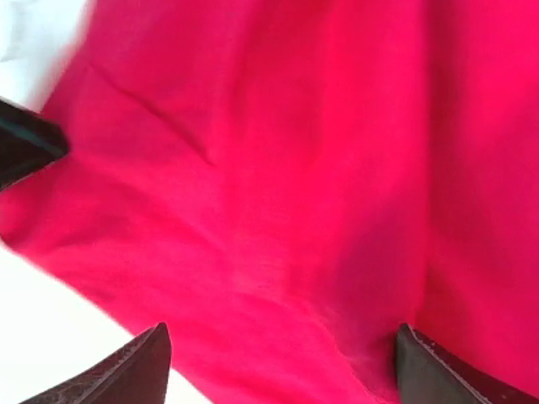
The side offset from the fingertips to the cloth at (340, 144) works out to 1.9 cm right.
Along the tool axis, the cloth at (340, 144) sits beyond the tool tip by 5.4 cm.
